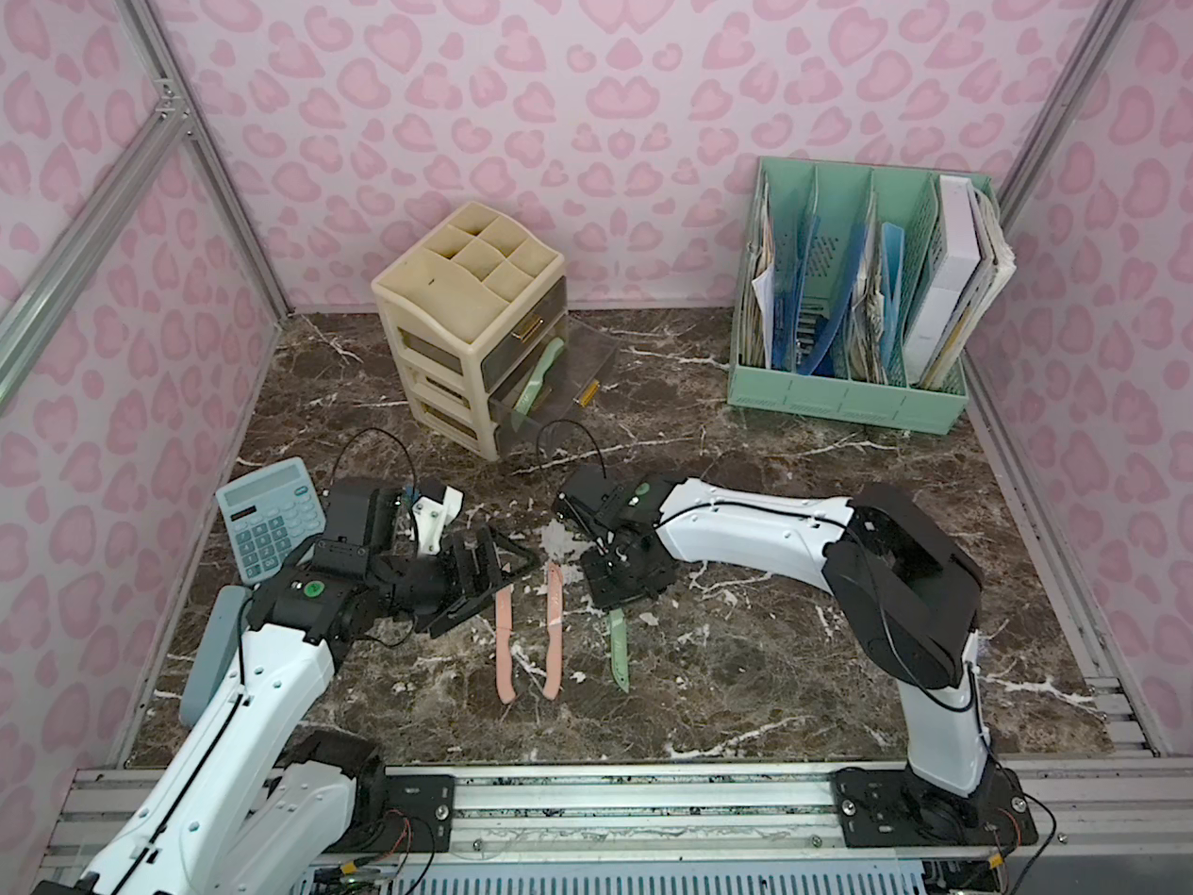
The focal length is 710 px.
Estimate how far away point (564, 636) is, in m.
0.87
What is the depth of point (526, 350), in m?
0.96
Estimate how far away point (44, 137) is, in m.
0.75
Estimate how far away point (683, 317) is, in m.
1.23
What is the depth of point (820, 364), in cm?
101.1
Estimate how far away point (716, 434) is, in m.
1.07
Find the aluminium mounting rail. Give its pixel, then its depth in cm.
(758, 817), 76.2 cm
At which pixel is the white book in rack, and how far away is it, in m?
(970, 256), 0.925 m
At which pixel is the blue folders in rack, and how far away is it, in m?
(794, 261), 0.986 m
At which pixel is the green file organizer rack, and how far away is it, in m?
(858, 284), 0.952 m
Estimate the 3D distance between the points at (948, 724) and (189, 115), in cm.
110.9
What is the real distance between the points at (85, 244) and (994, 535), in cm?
116.4
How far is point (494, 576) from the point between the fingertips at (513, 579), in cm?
10.5
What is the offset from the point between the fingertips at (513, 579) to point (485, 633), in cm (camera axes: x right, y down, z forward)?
-4.6, 10.0, 10.9
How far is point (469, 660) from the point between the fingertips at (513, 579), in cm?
16.7
